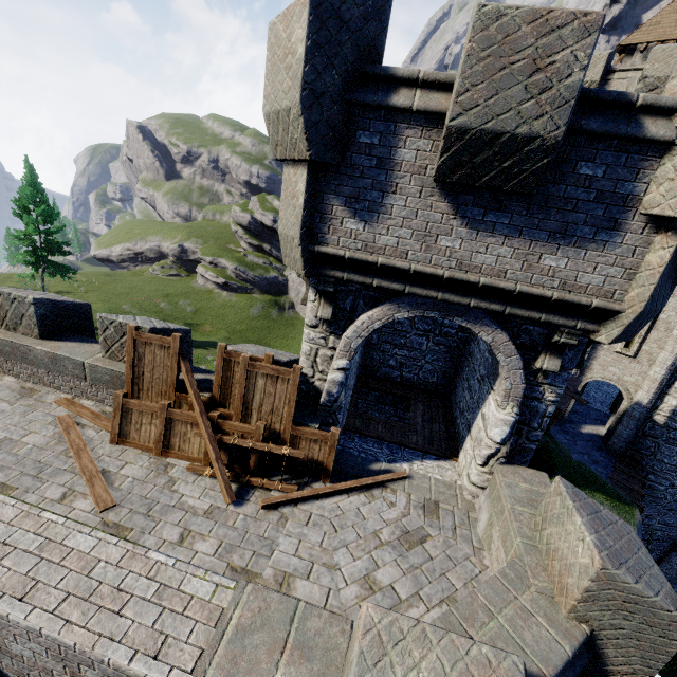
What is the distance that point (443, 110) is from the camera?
450 cm

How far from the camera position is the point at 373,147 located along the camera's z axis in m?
4.92

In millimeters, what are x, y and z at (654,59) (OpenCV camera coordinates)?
(14524, -12821, 15570)

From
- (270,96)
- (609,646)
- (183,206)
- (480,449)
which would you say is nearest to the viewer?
(609,646)

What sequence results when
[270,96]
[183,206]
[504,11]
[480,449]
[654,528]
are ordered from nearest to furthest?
1. [504,11]
2. [270,96]
3. [480,449]
4. [654,528]
5. [183,206]

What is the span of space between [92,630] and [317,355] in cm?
478

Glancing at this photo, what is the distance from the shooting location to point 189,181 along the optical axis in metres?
78.2

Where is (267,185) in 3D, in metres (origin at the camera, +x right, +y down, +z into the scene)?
(-16.02, -34.29, 75.94)

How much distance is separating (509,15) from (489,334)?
4.06m

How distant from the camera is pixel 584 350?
5.94 metres

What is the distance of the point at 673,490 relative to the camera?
1593 cm

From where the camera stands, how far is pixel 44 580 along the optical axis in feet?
11.8

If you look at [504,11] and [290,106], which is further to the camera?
[290,106]

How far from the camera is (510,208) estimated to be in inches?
189

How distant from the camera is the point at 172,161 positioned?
79.1m

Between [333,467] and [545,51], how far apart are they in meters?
7.18

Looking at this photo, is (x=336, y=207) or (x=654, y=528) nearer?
(x=336, y=207)

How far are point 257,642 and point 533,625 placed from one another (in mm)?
3140

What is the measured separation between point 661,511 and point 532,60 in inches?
860

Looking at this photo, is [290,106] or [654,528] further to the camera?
[654,528]

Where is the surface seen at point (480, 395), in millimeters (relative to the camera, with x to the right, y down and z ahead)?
(3100, 1233, 7375)

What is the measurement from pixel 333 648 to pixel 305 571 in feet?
5.82

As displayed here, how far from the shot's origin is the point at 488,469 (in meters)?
6.52
